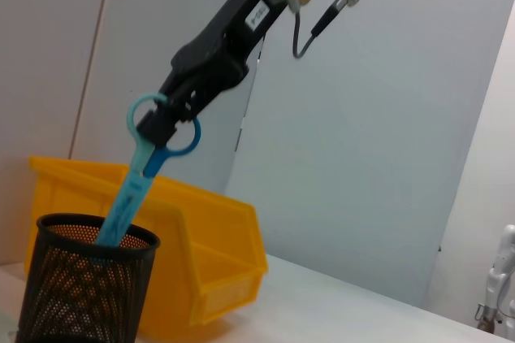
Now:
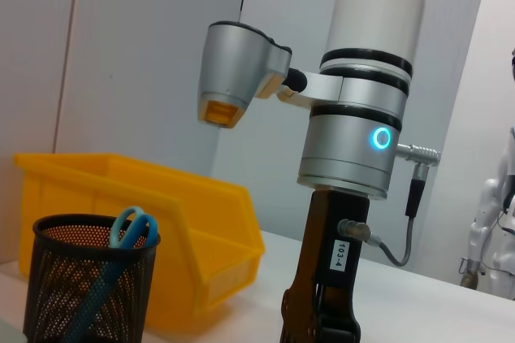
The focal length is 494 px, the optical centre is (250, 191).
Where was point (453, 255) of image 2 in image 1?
[469, 300]
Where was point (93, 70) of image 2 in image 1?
[114, 83]
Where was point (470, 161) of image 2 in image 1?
[490, 205]
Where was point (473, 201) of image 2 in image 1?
[492, 246]
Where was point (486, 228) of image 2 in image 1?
[505, 275]
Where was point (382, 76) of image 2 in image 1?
moved
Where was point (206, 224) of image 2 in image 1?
[212, 239]
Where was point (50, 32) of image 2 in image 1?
[76, 43]
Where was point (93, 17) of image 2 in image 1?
[119, 33]
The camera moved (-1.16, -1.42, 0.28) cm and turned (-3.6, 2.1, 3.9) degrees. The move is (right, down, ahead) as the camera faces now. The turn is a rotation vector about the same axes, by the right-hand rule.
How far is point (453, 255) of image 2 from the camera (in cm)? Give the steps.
In image 1: (469, 300)
Lens distortion: small
With the camera's turn undone = (469, 300) rotated by (3.6, -2.1, -3.9) degrees = (451, 252)
Parallax in y = 252 - 255 = -3 px, too small to triangulate
Depth by eye: about 241.5 cm
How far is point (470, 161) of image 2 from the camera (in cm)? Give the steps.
In image 1: (490, 205)
Lens distortion: small
With the camera's turn undone = (490, 205) rotated by (3.6, -2.1, -3.9) degrees = (468, 158)
Parallax in y = 158 - 161 = -3 px, too small to triangulate
Depth by eye: about 235.3 cm
